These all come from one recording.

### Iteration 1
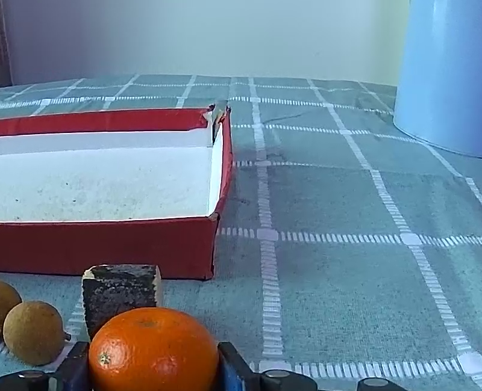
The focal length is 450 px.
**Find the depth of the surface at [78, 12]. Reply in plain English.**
In this image, the depth of the surface at [78, 12] is roughly 121.0 centimeters.


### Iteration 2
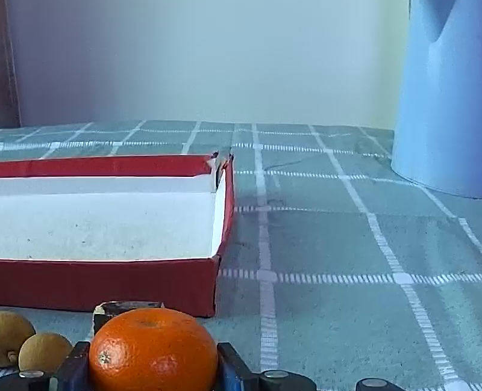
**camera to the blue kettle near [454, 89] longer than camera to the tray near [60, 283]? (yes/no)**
Yes

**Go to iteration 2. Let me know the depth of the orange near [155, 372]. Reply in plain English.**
In camera coordinates, the orange near [155, 372] has a depth of 10.8 centimeters.

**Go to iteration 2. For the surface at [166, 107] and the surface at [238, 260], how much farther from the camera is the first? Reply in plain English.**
Relative to the surface at [238, 260], the surface at [166, 107] is further back by 97.7 centimeters.

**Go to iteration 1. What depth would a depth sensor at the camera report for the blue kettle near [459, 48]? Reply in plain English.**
The distance between the lens and the blue kettle near [459, 48] is 40.7 centimeters.

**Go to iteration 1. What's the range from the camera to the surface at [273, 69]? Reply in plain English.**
From the lens, the surface at [273, 69] is about 115.5 centimeters away.

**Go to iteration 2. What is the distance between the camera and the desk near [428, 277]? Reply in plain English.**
The desk near [428, 277] is at a depth of 28.0 centimeters.

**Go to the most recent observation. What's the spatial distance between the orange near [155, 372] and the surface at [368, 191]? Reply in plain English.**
The estimated distance from the surface at [368, 191] to the orange near [155, 372] is 36.8 centimeters.

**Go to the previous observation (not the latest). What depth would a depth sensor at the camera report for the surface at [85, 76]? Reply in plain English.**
The depth at the surface at [85, 76] is 129.1 centimeters.

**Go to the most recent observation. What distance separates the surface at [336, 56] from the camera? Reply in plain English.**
The surface at [336, 56] appears at a camera distance of 110.2 centimeters.

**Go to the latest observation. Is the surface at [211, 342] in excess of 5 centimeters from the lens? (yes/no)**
Yes

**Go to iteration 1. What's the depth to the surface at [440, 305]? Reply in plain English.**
The surface at [440, 305] is at a depth of 21.0 centimeters.

